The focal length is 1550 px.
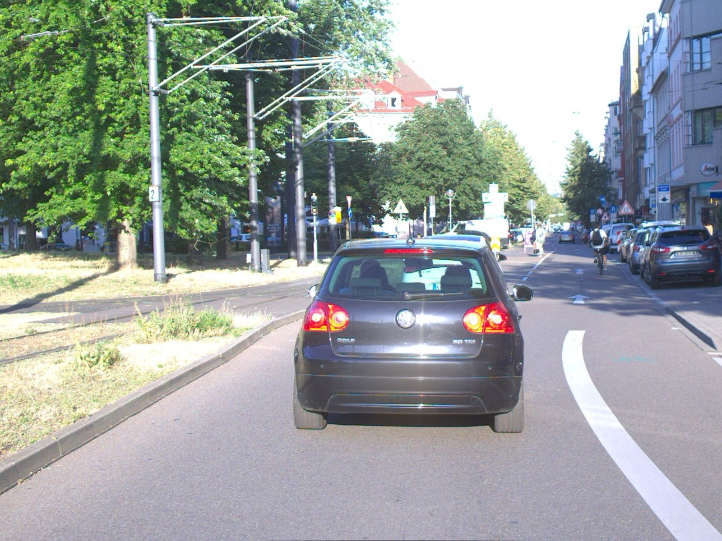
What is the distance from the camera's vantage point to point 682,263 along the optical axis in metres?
38.7

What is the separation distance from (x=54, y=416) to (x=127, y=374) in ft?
9.99

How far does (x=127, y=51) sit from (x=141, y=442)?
33510mm

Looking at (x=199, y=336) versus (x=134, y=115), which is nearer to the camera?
(x=199, y=336)

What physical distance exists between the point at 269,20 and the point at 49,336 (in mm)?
25689

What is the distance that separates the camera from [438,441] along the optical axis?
36.5 feet

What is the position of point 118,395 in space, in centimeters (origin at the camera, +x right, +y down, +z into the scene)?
(-208, 107, 1329)

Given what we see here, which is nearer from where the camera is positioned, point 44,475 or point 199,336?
point 44,475

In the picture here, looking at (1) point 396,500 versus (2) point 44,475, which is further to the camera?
(2) point 44,475

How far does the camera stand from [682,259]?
38.7 m

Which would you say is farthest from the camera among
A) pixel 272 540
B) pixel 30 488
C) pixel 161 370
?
pixel 161 370

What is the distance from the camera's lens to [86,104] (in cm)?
4303

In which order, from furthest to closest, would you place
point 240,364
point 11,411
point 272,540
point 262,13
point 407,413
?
point 262,13, point 240,364, point 11,411, point 407,413, point 272,540

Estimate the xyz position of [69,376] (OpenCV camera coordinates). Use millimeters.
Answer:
(-2806, 1017, 14929)

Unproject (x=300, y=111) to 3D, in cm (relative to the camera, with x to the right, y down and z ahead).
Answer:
(-217, -567, 5541)

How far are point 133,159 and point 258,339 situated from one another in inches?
976

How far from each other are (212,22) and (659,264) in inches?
599

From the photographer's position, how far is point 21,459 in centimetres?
947

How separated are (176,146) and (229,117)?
3.24 metres

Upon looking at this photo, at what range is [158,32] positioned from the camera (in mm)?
42979

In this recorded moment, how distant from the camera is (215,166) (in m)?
43.0

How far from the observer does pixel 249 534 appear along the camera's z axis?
7.85 metres

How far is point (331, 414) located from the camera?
10.6m
